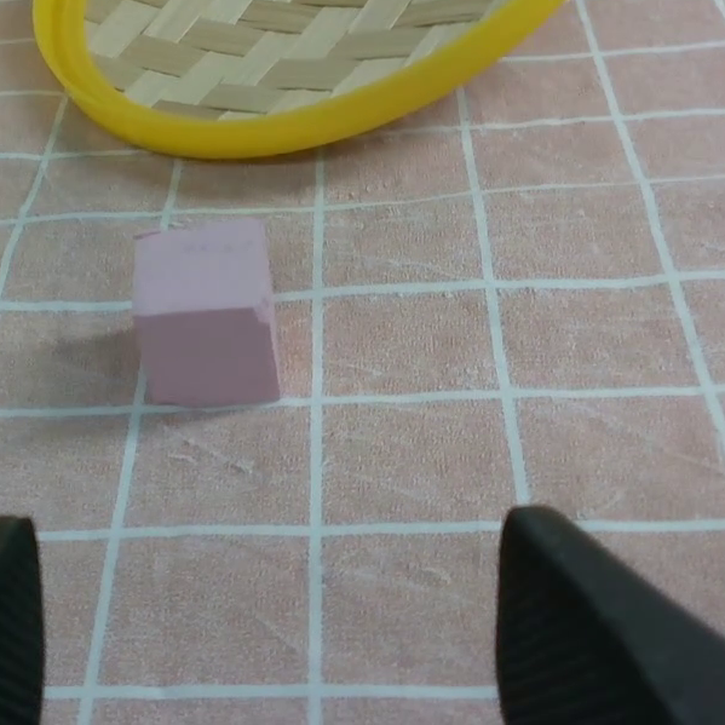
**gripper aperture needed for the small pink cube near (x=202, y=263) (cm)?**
approximately 3.5 cm

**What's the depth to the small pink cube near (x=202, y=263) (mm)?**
approximately 279 mm

